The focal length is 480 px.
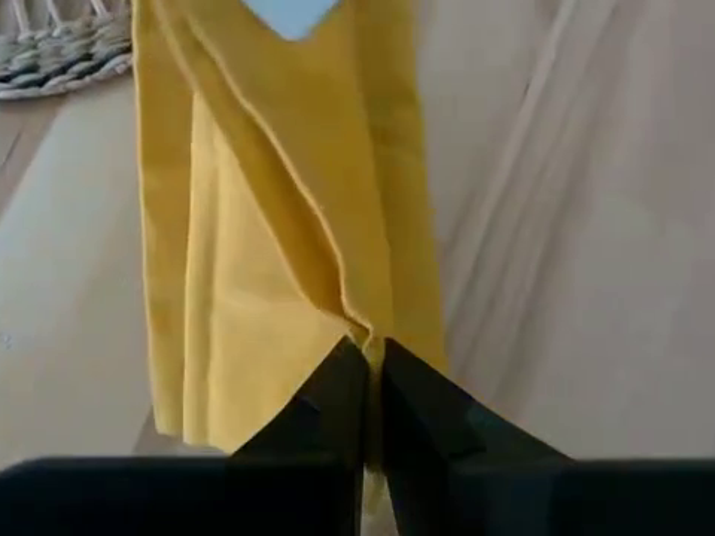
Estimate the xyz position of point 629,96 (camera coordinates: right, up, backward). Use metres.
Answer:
(0.121, 0.077, -0.223)

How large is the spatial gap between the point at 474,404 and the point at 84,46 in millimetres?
210

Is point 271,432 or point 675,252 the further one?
point 675,252

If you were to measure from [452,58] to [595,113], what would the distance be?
0.224 feet

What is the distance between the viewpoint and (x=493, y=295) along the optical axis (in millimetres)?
207

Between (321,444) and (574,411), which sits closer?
(321,444)

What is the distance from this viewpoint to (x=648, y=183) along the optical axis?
8.62 inches

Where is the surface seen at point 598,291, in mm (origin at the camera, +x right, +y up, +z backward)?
(102, -10, -211)

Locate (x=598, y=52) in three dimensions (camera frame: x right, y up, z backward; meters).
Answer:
(0.107, 0.097, -0.224)

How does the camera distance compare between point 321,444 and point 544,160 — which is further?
point 544,160

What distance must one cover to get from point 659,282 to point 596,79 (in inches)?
3.67

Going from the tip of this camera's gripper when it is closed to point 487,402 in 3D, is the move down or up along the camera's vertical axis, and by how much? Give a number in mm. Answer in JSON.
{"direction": "down", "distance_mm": 35}

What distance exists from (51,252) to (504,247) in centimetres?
18.9

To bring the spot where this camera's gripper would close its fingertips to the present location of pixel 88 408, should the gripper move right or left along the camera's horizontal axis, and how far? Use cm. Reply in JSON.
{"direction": "left", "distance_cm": 11.0}

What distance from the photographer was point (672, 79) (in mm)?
226

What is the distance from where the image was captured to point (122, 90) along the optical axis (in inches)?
7.77

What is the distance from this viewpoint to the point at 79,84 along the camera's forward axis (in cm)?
19.3

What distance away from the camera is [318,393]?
2.98 inches

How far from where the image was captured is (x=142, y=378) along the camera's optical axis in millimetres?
188

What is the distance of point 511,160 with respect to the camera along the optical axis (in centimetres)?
21.4

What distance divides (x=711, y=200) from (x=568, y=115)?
0.239 ft

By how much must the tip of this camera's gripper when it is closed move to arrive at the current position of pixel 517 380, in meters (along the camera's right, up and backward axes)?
(0.063, -0.027, -0.094)

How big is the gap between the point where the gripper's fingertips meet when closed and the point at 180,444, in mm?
116

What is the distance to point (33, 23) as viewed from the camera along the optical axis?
19.2 centimetres

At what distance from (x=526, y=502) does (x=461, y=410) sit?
0.030m
